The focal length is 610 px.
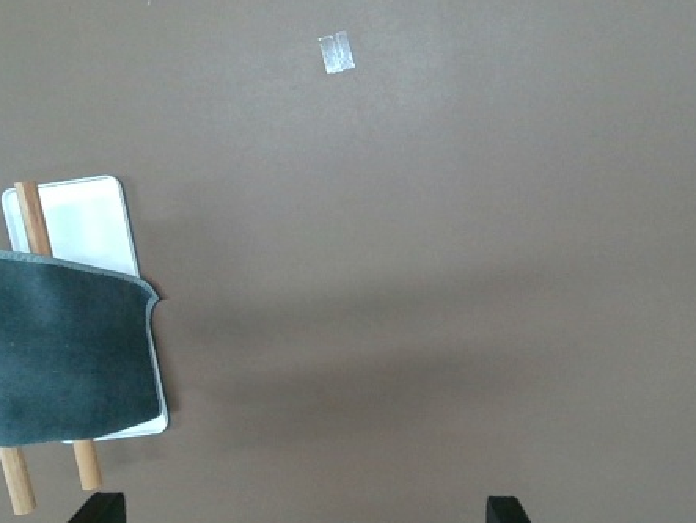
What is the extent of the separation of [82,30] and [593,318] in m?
0.507

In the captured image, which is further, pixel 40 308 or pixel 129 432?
pixel 129 432

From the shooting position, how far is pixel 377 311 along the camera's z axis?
1.793 ft

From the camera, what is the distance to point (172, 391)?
56.4 centimetres

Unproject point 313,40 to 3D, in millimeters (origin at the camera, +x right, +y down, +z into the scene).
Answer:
(-29, -184, 510)

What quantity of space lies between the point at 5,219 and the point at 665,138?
578 mm

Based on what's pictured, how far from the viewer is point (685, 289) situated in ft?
1.764

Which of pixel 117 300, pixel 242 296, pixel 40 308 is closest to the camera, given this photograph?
pixel 40 308

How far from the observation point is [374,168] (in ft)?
1.725

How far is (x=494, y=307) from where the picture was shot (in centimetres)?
54.3

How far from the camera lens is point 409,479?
0.572m

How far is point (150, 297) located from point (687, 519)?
0.547m

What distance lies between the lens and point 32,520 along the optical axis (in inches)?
23.14

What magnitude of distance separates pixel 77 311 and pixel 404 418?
297mm

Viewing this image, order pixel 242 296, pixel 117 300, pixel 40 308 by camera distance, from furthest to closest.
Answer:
pixel 242 296 > pixel 117 300 > pixel 40 308

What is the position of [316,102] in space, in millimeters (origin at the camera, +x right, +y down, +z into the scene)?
(-26, -134, 518)

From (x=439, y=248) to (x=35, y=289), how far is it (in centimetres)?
32.2

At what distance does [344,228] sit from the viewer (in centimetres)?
53.5

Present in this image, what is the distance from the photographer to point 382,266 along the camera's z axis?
0.540m

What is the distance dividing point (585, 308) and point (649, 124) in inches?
6.53

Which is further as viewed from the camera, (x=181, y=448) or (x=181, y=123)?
(x=181, y=448)

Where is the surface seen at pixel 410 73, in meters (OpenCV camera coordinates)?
(0.053, -0.157, 0.513)

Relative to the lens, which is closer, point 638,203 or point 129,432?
point 638,203
